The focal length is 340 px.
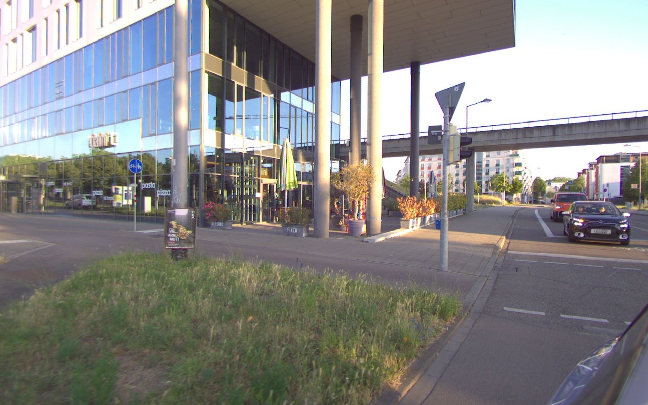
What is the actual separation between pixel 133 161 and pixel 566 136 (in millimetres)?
29294

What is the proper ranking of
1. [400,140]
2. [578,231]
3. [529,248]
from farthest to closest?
[400,140] → [578,231] → [529,248]

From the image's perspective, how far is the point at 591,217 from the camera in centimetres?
1166

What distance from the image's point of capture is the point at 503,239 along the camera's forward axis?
1159cm

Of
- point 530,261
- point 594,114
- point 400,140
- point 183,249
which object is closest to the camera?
point 183,249

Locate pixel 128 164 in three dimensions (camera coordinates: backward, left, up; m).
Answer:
(-13.40, 7.63, 1.31)

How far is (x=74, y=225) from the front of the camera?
16.0 metres

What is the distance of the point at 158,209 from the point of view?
96.6ft

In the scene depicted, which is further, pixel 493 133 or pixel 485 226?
pixel 493 133

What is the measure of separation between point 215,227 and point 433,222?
10.9m

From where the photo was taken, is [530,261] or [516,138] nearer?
[530,261]

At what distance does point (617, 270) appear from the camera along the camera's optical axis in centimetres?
736

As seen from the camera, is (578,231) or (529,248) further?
(578,231)

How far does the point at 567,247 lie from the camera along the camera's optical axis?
416 inches

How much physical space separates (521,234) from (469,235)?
10.8ft

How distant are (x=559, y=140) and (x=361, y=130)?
63.9 feet

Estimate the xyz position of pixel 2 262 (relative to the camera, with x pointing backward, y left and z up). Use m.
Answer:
(-7.03, 6.65, -1.28)

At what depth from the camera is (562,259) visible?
338 inches

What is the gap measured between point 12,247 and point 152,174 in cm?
5865

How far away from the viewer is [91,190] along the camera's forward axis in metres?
20.9

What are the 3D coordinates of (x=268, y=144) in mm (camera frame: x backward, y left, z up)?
(-19550, 2999, 3016)

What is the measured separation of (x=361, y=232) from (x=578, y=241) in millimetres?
7811

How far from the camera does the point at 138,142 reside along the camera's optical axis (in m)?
18.3
